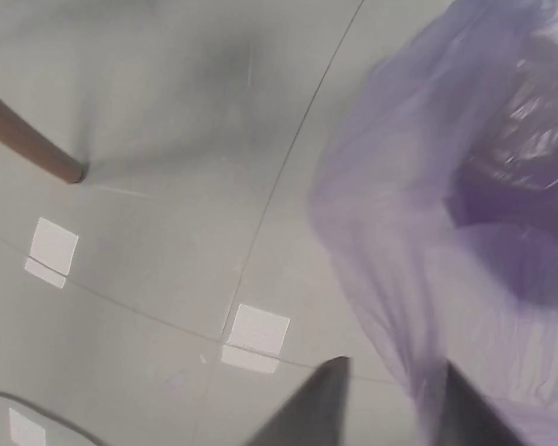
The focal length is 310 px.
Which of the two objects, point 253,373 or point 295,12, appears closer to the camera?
point 253,373

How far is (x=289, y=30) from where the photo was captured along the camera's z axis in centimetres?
38.5

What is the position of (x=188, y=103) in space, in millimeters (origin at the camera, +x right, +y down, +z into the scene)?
(-117, -143, 371)

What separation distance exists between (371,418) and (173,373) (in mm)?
252

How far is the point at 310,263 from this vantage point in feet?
1.197

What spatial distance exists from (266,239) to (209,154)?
0.397 ft

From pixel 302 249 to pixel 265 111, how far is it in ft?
0.581

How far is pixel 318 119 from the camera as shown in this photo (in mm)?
379

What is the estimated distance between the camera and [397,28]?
398 mm

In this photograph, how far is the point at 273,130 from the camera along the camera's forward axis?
14.75 inches

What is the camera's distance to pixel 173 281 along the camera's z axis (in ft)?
1.167

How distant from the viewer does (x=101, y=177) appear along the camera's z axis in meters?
0.359

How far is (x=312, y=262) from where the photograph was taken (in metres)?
0.365

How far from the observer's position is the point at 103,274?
1.155ft

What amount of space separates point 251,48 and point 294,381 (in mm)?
424

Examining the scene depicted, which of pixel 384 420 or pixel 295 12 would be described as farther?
pixel 295 12

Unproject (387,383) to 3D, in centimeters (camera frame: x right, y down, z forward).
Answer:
(13.0, 21.4, 35.7)

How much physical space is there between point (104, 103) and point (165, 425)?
39.2cm

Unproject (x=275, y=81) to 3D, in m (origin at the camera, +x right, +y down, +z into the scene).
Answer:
(-0.011, -0.181, 0.379)

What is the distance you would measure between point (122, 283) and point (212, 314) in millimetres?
110
